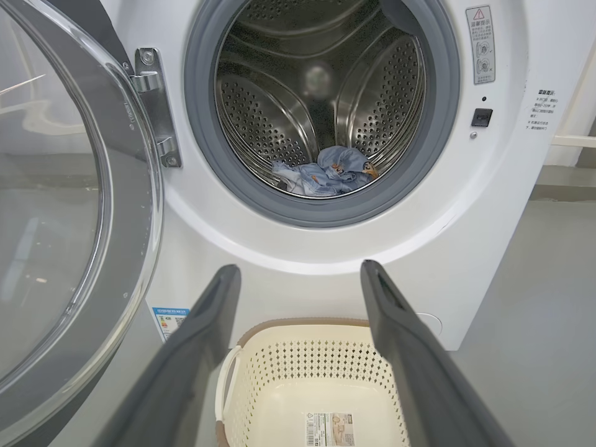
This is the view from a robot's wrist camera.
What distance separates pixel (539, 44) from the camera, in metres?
Maybe 0.297m.
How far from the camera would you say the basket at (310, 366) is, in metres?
0.536m or so.
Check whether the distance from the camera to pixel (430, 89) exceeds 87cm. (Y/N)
N.
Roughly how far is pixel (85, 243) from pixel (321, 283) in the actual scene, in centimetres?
I get 32.0cm.
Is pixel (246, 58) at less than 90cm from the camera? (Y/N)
Y.
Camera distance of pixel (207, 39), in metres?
0.321m from the camera.
